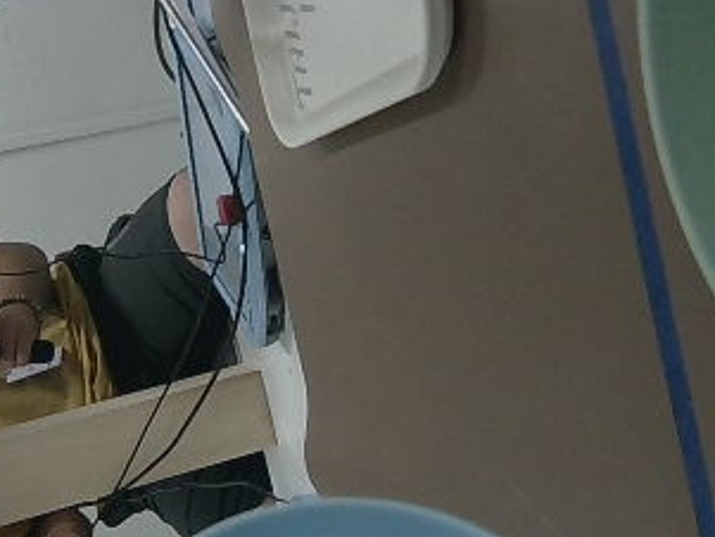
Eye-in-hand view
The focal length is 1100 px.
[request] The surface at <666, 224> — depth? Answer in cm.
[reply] Approximately 30.3 centimetres.
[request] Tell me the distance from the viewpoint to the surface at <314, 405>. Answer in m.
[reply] Approximately 0.686 metres.
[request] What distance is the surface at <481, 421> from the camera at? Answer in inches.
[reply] Approximately 17.7 inches.
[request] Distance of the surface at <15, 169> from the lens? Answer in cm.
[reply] Approximately 243.1 centimetres.
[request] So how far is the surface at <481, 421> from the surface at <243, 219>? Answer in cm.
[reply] Approximately 62.1 centimetres.
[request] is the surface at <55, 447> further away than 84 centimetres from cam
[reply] Yes.
